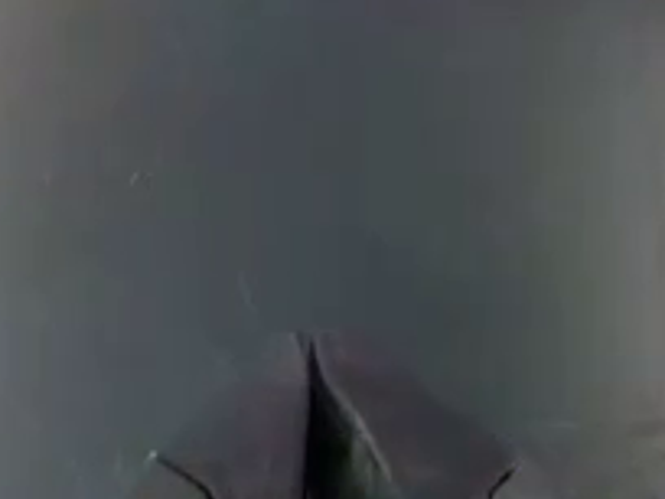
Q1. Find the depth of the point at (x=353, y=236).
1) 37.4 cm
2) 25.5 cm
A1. 2)

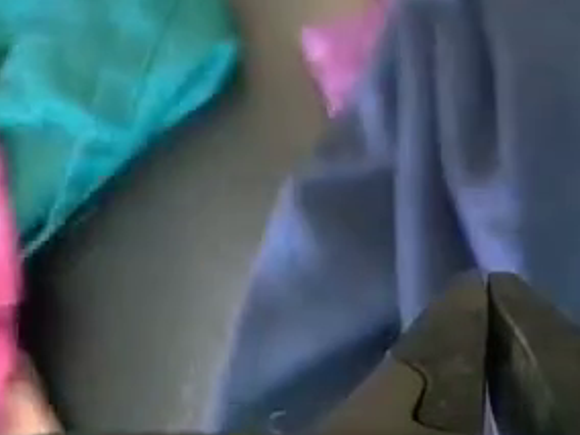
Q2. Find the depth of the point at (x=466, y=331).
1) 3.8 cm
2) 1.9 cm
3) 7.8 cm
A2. 3)

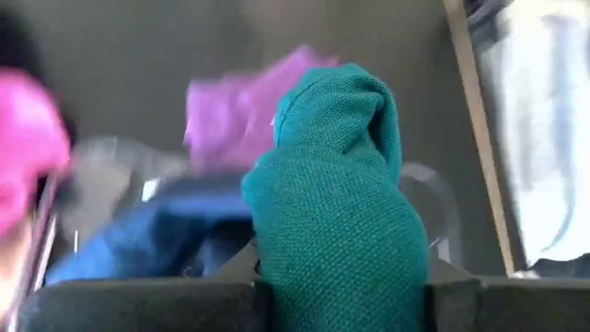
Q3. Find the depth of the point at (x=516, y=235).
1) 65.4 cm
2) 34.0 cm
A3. 2)

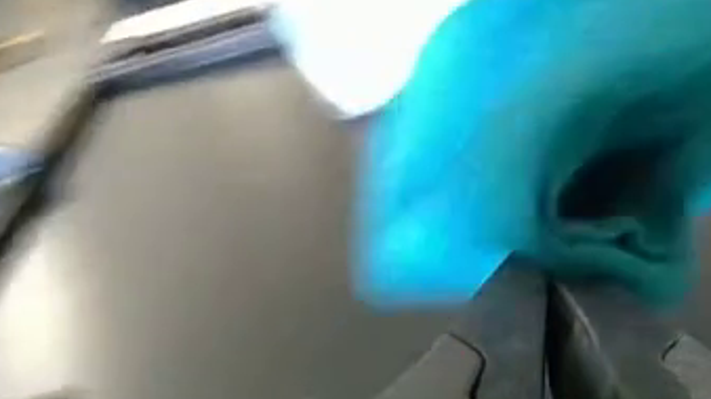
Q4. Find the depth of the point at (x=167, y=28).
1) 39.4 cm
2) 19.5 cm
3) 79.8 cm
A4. 3)

